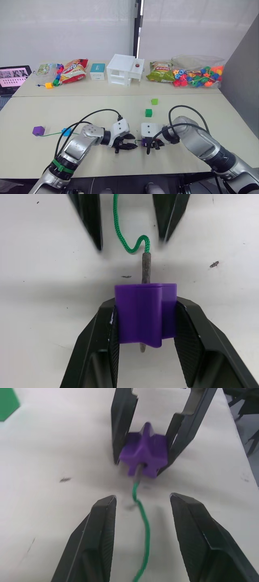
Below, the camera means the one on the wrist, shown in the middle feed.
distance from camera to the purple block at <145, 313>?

75mm

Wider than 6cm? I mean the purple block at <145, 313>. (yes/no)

no

